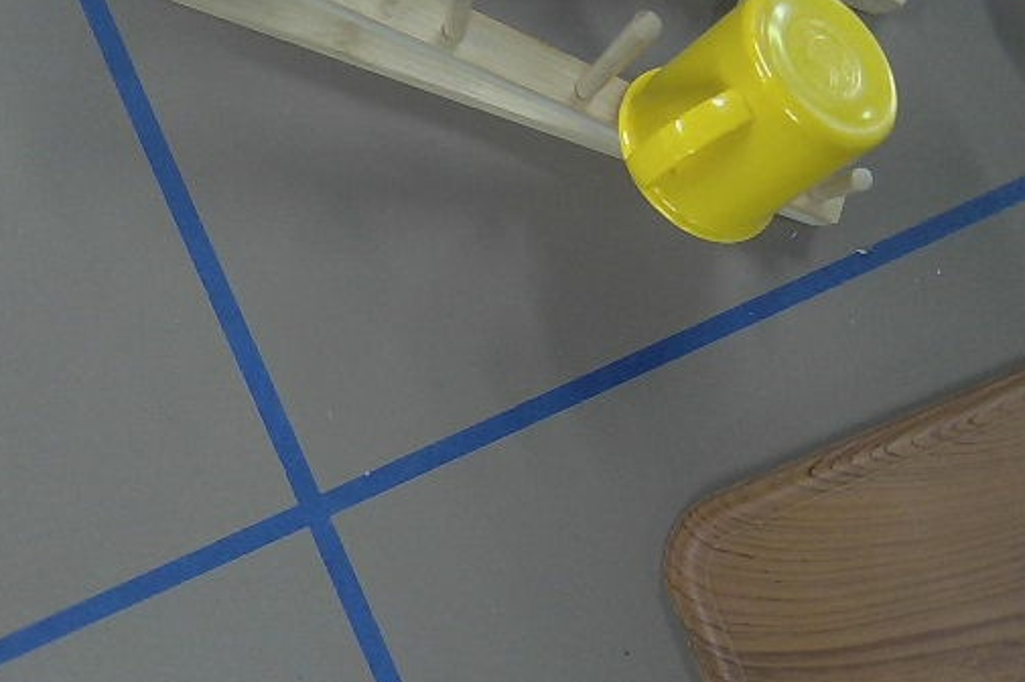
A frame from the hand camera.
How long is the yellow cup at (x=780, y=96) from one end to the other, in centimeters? I'd guess 9.3 cm.
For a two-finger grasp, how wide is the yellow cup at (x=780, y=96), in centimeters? Around 6.4 cm, I'd say.
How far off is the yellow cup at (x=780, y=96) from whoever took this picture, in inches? Approximately 11.8 in.
